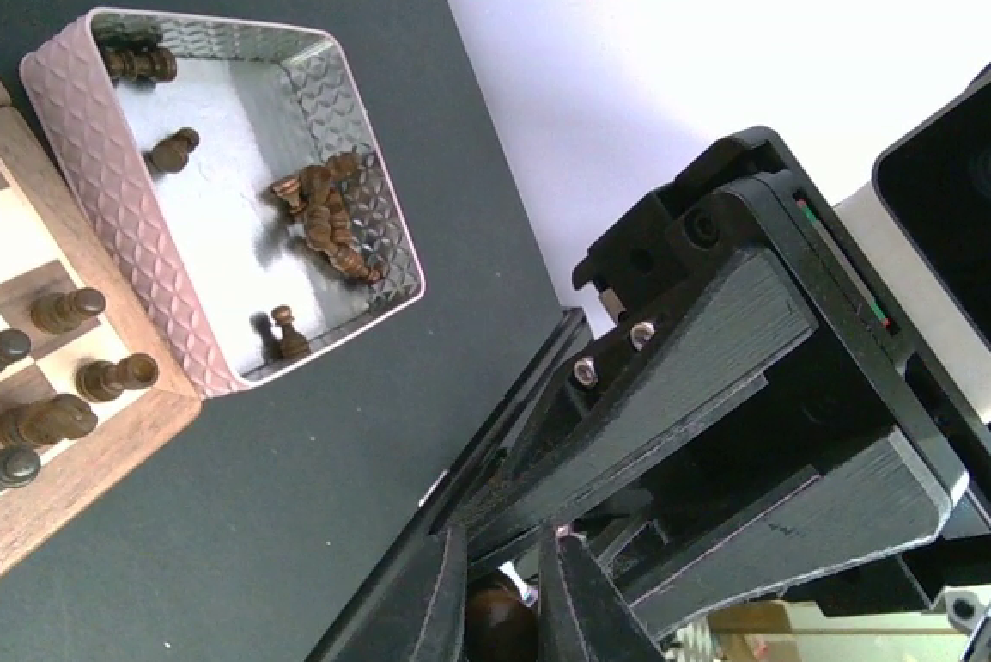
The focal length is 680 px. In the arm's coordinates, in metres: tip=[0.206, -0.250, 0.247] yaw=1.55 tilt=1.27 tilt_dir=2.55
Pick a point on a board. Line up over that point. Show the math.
Board: pixel (21, 241)
Spot straight below the gripper: (503, 569)
Error right in the picture ≈ -0.003 m
Error up in the picture ≈ 0.132 m
Picture right, in the arm's axes = (cos(yaw), sin(yaw)) = (cos(1.55), sin(1.55)) = (0.021, 1.000)
Picture up, in the arm's axes = (-sin(yaw), cos(yaw)) = (-1.000, 0.021)
Move = error right × picture right + error up × picture up = -0.003 × (0.021, 1.000) + 0.132 × (-1.000, 0.021) = (-0.132, 0.000) m
Target = tip + move = (0.206, -0.250) + (-0.132, 0.000) = (0.074, -0.250) m
Distance to move = √((-0.132)² + 0.000²) = 0.132 m
Lined up already (within 0.02 m)? 0.132 ≥ 0.02, so no
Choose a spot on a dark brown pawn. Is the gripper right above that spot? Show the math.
Dark brown pawn: pixel (102, 382)
Spot straight below the gripper: (503, 569)
Error right in the picture ≈ 0.037 m (measured parallel to the ground, though from here the point appears left of the landing spot)
Error up in the picture ≈ 0.087 m
Picture right, in the arm's axes = (cos(yaw), sin(yaw)) = (cos(1.55), sin(1.55)) = (0.021, 1.000)
Picture up, in the arm's axes = (-sin(yaw), cos(yaw)) = (-1.000, 0.021)
Move = error right × picture right + error up × picture up = 0.037 × (0.021, 1.000) + 0.087 × (-1.000, 0.021) = (-0.086, 0.039) m
Target = tip + move = (0.206, -0.250) + (-0.086, 0.039) = (0.120, -0.211) m
Distance to move = √((-0.086)² + 0.039²) = 0.094 m
Lined up (within 0.02 m)? 0.094 ≥ 0.02, so no
